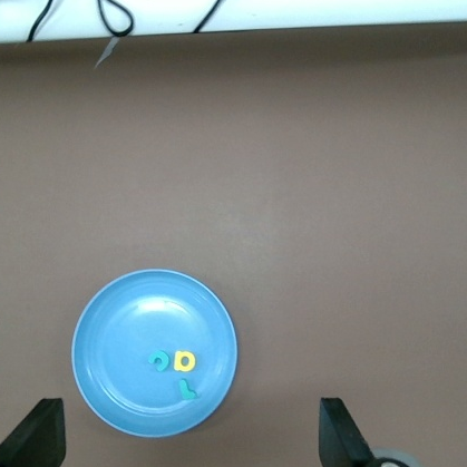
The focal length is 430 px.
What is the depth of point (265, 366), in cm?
53.9
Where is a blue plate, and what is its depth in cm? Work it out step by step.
Pixel: (154, 350)
Edges: (154, 270), (154, 436)
Size in pixels = 436 - 270 = 166 px
True size ≈ 19.7 cm
Distance from the camera = focal length · true size / size in pixels = 430 · 19.7 / 166 = 51.0 cm
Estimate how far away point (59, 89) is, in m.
0.587
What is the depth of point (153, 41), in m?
0.599
